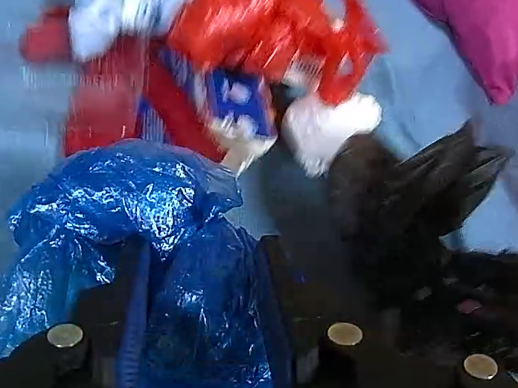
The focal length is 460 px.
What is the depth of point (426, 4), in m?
0.45
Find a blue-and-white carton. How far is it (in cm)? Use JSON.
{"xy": [236, 102], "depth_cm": 21.6}
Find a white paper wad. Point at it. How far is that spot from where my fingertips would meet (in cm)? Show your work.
Where the fingertips would meet: pixel (194, 251), depth ~ 13.1 cm
White paper wad: pixel (329, 125), depth ~ 24.7 cm
Ahead = object depth - fingertip depth = 24.7 - 13.1 = 11.6 cm
Right of the fingertips ~ 7.5 cm
Down from the fingertips ~ -3.9 cm
Straight-line distance = sqrt(ahead**2 + right**2 + down**2) = sqrt(11.6**2 + 7.5**2 + (-3.9)**2) = 14.4 cm
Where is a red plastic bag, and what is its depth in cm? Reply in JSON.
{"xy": [273, 24], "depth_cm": 21.6}
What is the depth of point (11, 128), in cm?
23.1
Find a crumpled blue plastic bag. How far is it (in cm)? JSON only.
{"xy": [191, 285], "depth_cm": 10.9}
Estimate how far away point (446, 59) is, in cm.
39.5
